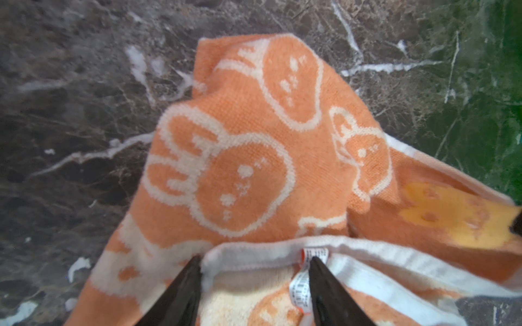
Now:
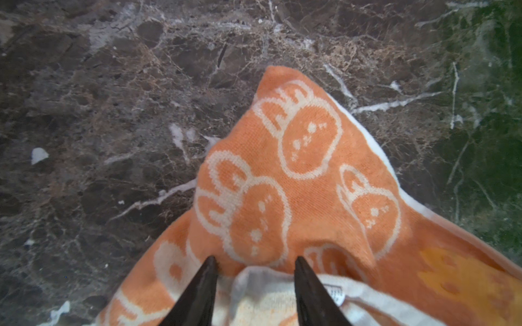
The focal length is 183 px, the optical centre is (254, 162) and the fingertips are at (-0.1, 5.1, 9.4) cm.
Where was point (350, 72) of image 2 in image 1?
[359, 20]
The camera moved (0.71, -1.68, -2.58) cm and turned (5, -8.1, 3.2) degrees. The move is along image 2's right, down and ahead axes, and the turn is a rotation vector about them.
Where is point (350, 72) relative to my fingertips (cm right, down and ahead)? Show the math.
Same point in image 1: (359, 20)
Lens distortion: small
With the camera's turn undone = (359, 20) rotated by (-5, 8.1, -3.2) degrees = (380, 26)
Parallax in y = 26 - 72 = -46 px
Pixels from centre = 26 - 162 = -136 px
Depth = (focal length * move down - pixels from centre * move ahead) / parallax = (183 * (-1.68) - (-136) * (-2.58)) / (-46) = (-307.44 - 350.88) / (-46) = -658.32 / (-46) = 14.3 cm
Right of the camera ~ 7.5 cm
Down from the camera ~ -6.6 cm
Offset = (right, down, depth) - fingertips = (7.5, -6.6, 14.3) - (-0.1, 5.1, 9.4) = (7.6, -11.7, 4.9) cm
Between the fingers? no
